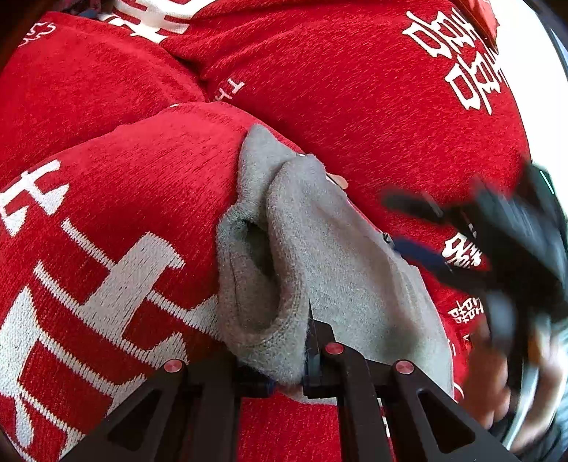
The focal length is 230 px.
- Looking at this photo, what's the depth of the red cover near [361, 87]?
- approximately 27 cm
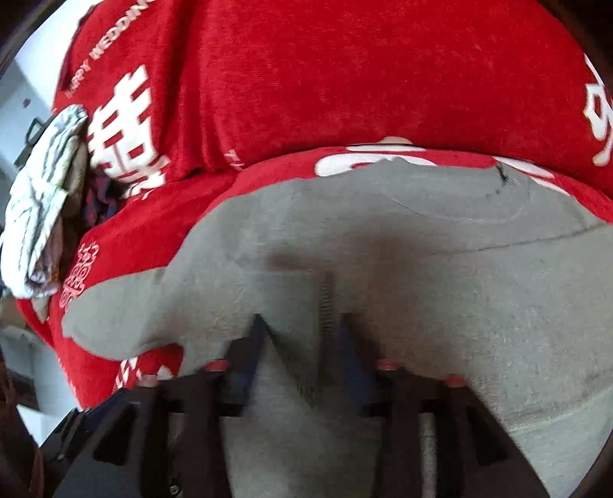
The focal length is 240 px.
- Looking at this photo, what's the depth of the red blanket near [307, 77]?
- approximately 19 cm
